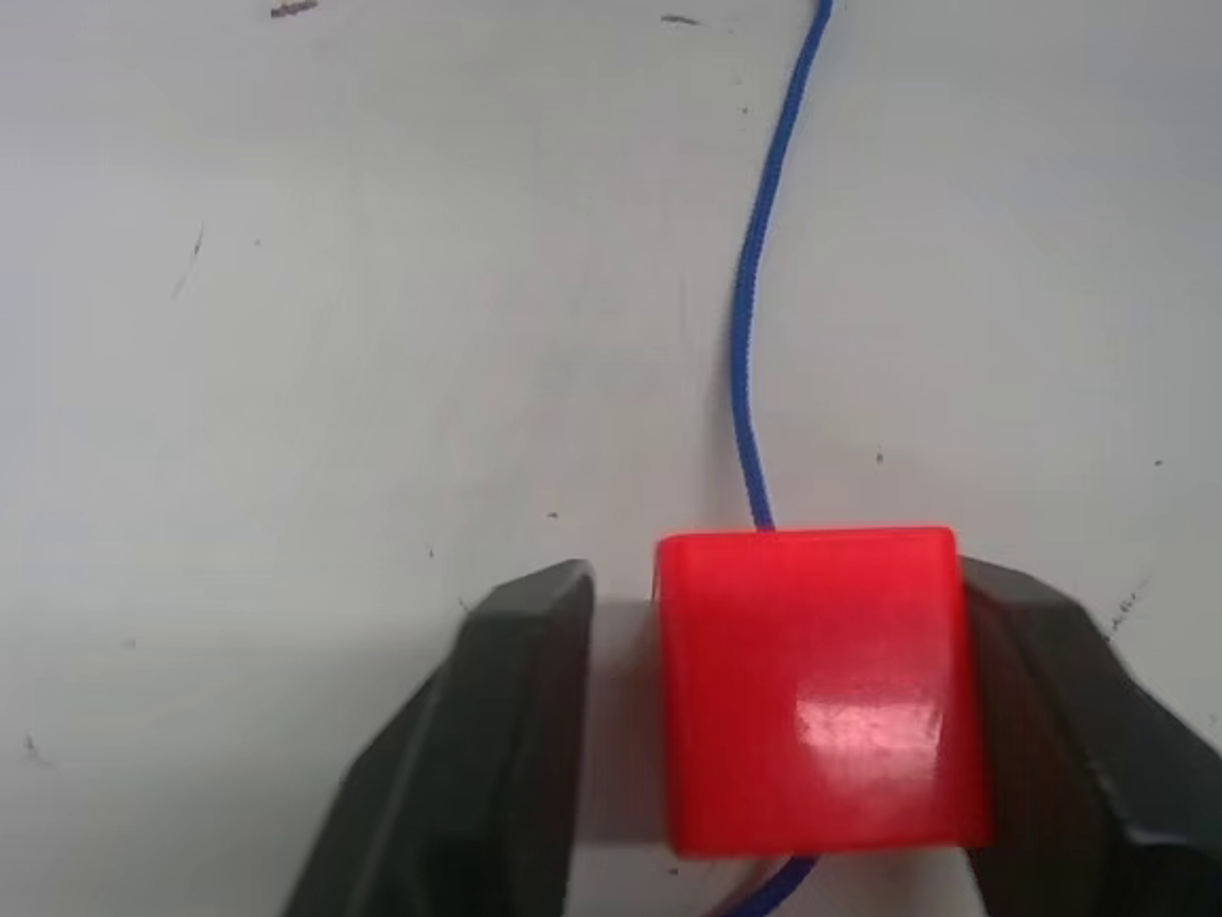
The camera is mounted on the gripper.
0.6 in of clearance, enough for the red cube at column 820, row 708?
A: Yes
B: No
=> B
